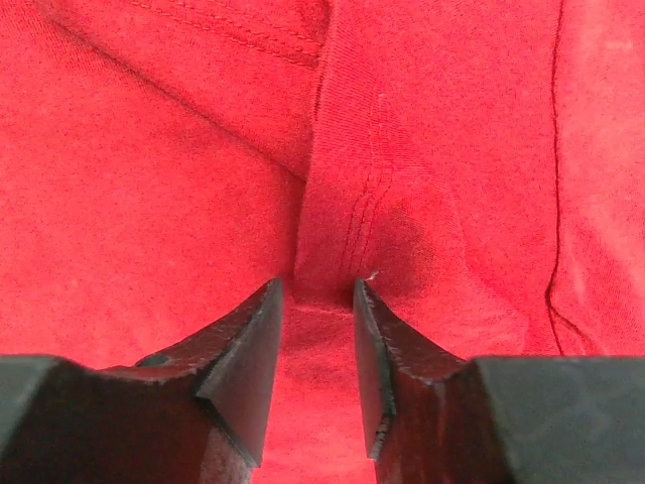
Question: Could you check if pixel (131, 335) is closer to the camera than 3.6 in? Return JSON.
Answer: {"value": false}

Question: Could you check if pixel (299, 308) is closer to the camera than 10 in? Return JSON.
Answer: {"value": true}

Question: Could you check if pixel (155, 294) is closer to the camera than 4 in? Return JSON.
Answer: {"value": false}

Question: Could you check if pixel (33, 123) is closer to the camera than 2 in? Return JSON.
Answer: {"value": false}

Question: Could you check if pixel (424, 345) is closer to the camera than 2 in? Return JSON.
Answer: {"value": false}

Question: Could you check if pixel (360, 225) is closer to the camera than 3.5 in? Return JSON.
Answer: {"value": false}

